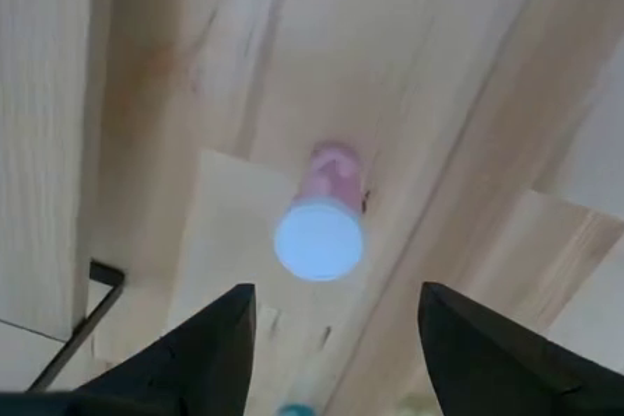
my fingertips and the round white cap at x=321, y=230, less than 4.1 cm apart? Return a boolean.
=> True
